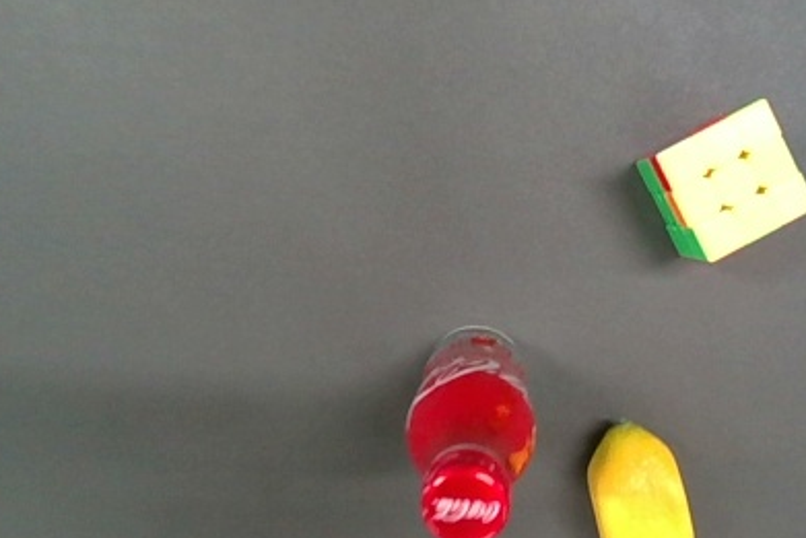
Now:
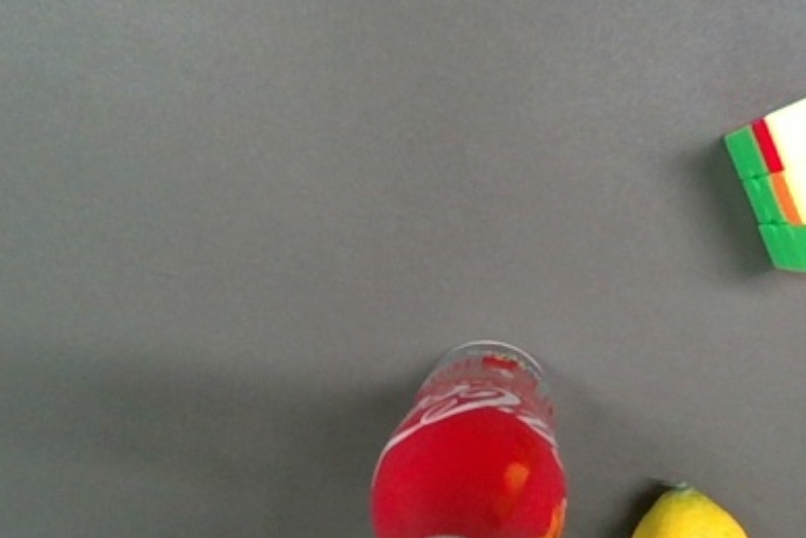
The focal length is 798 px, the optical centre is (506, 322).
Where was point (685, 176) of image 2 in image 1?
[609, 192]
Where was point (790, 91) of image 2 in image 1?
[680, 125]
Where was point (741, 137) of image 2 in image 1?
[645, 164]
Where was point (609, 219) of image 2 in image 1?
[555, 228]
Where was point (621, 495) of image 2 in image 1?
[580, 433]
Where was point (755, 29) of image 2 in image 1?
[652, 81]
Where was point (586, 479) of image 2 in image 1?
[553, 422]
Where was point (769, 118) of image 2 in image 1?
[659, 155]
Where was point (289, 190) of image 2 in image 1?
[315, 224]
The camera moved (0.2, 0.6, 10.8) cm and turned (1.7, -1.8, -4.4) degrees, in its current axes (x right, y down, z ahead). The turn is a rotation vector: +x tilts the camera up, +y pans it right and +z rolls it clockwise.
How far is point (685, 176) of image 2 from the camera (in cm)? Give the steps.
Match in image 1: (609, 192)
Lens distortion: small
Without the rotation = (609, 192) rotated by (-1.7, 1.8, 4.4) degrees = (643, 225)
Disparity in y = 225 - 176 = 49 px
Pixels from centre = 225 - 322 = -97 px
Depth = (focal length × move down - pixels from centre × move ahead) / disparity = (798 × 0.6 - (-97) × 10.8) / 49 = (478.8 - (-1047.6)) / 49 = 1526.4 / 49 = 31.2 cm
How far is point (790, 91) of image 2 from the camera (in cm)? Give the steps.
Match in image 1: (680, 125)
Lens distortion: small
Without the rotation = (680, 125) rotated by (-1.7, 1.8, 4.4) degrees = (719, 163)
Disparity in y = 163 - 91 = 72 px
Pixels from centre = 163 - 322 = -159 px
Depth = (focal length × move down - pixels from centre × move ahead) / disparity = (798 × 0.6 - (-159) × 10.8) / 72 = (478.8 - (-1717.2)) / 72 = 2196 / 72 = 30.5 cm
